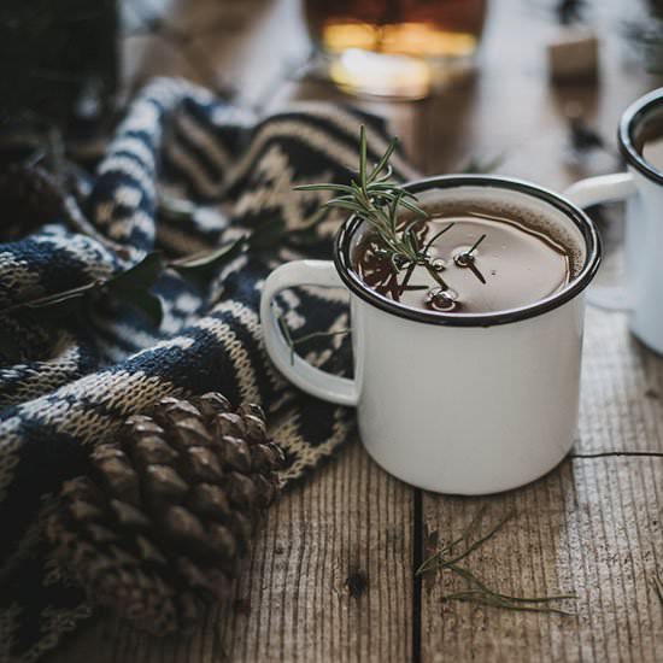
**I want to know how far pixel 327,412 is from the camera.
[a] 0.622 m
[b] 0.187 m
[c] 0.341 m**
[a] 0.622 m

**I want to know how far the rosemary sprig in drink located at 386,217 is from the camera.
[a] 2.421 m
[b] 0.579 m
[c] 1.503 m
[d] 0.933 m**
[b] 0.579 m

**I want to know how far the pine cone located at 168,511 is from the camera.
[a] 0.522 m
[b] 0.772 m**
[a] 0.522 m

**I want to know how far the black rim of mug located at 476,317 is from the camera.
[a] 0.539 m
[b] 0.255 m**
[a] 0.539 m

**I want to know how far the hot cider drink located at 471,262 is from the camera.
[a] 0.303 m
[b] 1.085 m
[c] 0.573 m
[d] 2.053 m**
[c] 0.573 m

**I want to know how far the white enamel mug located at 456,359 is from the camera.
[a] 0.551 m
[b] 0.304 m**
[a] 0.551 m

